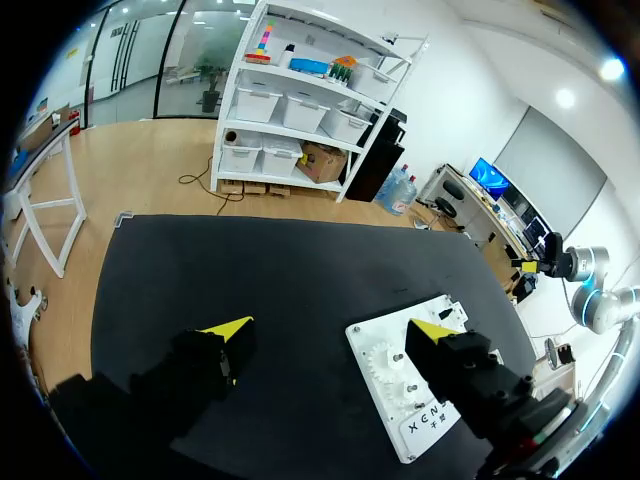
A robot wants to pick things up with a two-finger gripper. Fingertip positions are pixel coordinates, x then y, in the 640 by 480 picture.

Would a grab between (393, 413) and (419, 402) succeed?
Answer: Yes

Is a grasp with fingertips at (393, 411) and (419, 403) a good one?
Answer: Yes

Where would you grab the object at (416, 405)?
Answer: [[409, 396], [411, 416]]

